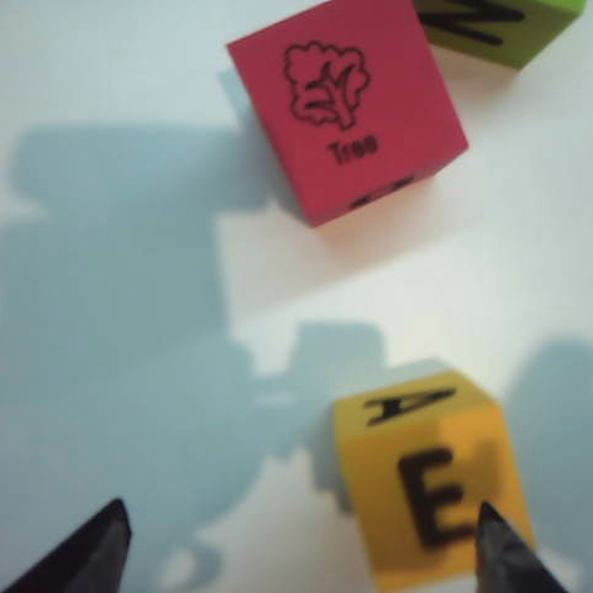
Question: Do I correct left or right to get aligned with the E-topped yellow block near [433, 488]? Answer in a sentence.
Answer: To center on the E-topped yellow block near [433, 488], the arm must translate right.

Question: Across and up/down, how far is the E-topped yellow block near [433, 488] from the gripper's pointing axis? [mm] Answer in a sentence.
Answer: The alignment correction needed for the E-topped yellow block near [433, 488] in the gripper frame is 32 mm right and 51 mm down.

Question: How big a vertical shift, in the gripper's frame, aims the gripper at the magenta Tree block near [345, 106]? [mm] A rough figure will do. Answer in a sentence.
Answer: In the gripper frame, the magenta Tree block near [345, 106]'s up/down displacement from the approach line is 51 mm up.

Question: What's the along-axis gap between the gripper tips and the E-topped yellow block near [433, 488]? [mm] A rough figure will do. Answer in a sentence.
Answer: Depth-wise, along the approach, the E-topped yellow block near [433, 488] lies in front of the fingers by 54 mm.

